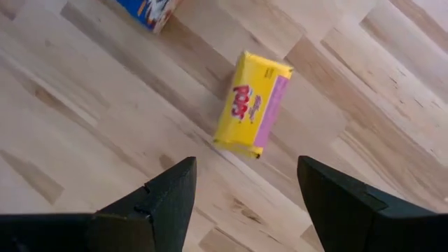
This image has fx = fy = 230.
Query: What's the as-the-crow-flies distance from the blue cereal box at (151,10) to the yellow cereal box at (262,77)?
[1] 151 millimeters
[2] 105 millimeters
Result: 1
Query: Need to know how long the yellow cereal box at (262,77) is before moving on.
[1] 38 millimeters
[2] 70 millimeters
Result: 2
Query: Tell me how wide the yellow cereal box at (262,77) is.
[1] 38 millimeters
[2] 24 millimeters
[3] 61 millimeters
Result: 1
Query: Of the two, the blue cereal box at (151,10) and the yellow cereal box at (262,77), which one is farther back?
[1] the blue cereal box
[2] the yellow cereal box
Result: 1
